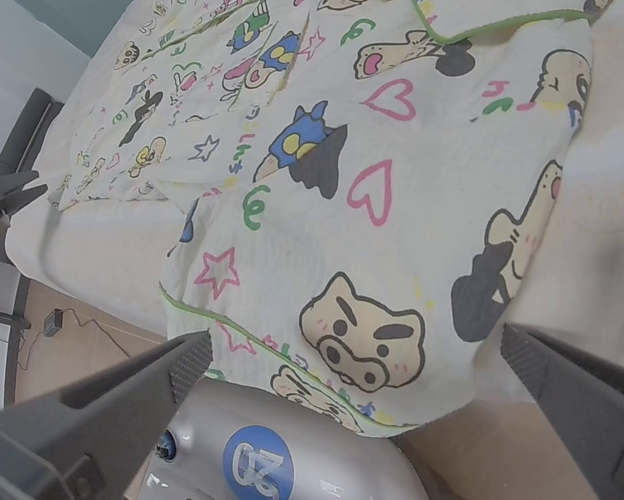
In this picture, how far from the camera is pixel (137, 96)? 11.5 in
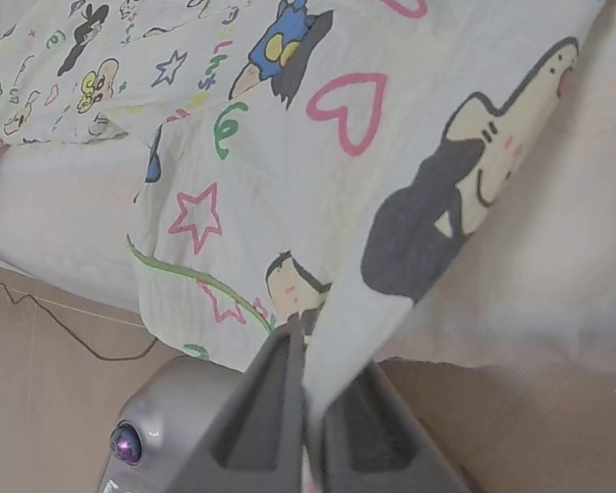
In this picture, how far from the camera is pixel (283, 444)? 3.2 in
